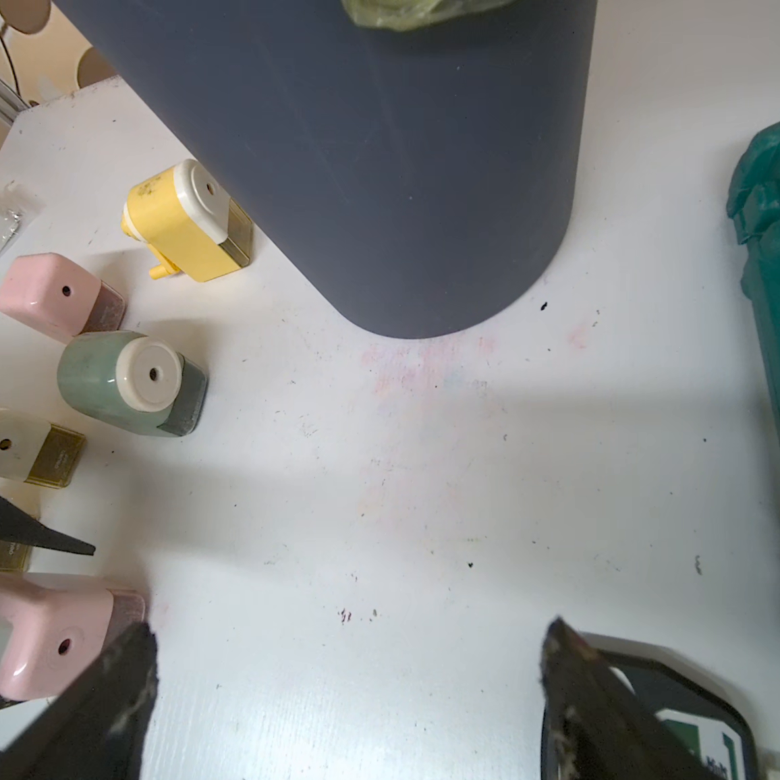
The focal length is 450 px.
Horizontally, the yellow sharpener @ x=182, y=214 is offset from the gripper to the left.
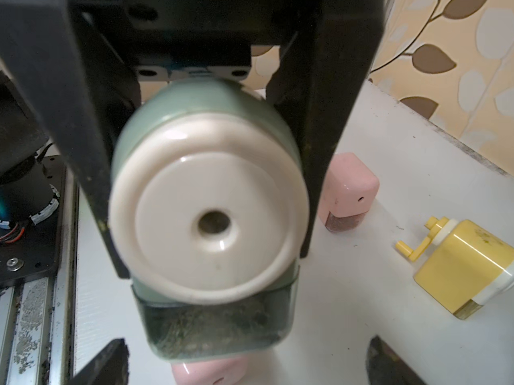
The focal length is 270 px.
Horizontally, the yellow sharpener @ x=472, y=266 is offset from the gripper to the right.
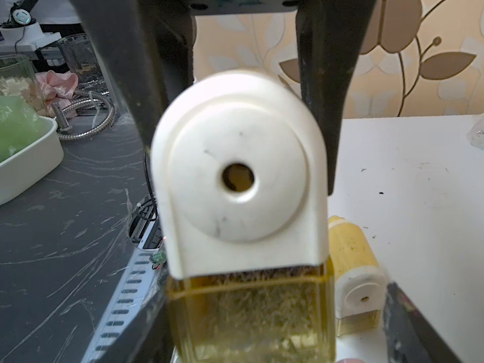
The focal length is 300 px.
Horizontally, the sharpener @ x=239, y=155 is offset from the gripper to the left.
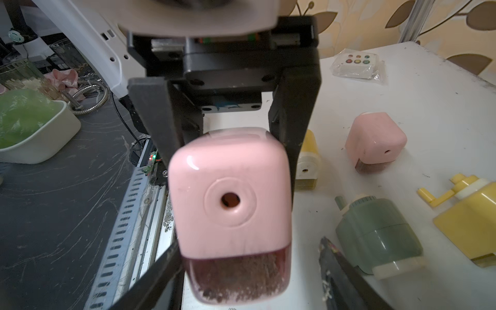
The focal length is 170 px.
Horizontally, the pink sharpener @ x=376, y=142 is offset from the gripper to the right.
